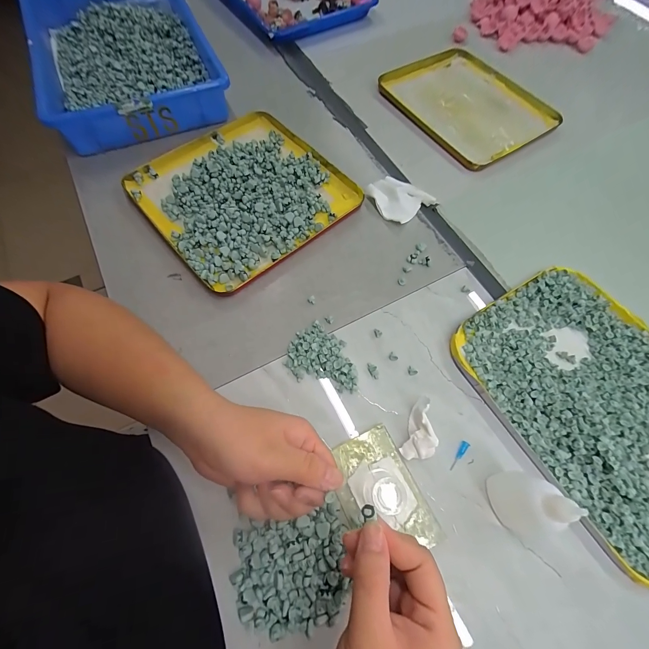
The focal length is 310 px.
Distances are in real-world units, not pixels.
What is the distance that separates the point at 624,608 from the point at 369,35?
0.923 metres

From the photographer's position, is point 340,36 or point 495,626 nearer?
point 495,626

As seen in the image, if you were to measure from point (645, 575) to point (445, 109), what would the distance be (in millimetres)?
616

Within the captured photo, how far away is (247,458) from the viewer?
0.681 ft

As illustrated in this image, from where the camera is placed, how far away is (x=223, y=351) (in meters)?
0.337

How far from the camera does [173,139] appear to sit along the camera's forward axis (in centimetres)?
49.5

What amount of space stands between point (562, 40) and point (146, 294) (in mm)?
872

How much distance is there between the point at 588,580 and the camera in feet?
0.850

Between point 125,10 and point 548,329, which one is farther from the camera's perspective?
point 125,10

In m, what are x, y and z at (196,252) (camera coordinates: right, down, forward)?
(-0.157, -0.089, 0.380)

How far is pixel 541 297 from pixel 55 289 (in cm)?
51.3

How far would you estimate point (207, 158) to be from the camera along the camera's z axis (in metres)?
0.446

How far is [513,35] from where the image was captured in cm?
58.5

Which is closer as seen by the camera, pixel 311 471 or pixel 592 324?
pixel 311 471

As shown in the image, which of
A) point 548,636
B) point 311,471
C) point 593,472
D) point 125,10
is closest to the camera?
point 311,471

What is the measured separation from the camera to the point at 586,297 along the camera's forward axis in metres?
0.358

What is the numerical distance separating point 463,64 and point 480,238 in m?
0.344

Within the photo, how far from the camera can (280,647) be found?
23.8 centimetres

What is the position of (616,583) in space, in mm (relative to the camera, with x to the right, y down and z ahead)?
(243, 216, 258)

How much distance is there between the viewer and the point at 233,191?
0.415 m

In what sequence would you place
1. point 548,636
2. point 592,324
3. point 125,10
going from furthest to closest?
point 125,10, point 592,324, point 548,636

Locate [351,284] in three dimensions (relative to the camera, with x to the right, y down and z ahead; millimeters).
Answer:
(33, -48, 372)

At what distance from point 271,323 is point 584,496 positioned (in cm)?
33.9
